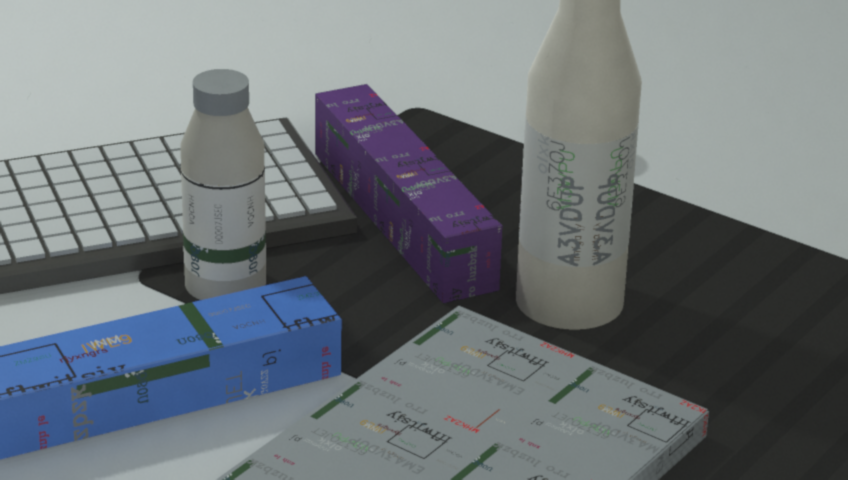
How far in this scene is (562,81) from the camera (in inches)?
45.97

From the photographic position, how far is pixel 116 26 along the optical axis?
5.096 feet

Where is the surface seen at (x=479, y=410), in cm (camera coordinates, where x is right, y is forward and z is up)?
(2.8, 114.0, -8.6)

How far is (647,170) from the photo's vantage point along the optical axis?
1396 mm

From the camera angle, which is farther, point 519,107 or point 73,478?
point 519,107

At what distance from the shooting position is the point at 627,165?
1.198 metres

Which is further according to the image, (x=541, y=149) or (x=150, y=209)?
(x=150, y=209)

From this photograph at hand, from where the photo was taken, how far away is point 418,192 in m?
1.275

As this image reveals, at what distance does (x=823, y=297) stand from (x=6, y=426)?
46.1 cm

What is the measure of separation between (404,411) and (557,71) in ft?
0.632

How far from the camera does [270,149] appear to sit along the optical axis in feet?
4.493

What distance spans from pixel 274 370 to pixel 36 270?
6.57 inches

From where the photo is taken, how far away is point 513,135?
1431mm

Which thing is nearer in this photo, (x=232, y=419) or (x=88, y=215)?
(x=232, y=419)

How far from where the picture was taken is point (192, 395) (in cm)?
115.5

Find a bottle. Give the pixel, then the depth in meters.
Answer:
[223,189], 1.213 meters

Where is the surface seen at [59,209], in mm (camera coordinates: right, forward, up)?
(-209, 1301, 18)

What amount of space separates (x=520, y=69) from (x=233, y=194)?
0.351 metres
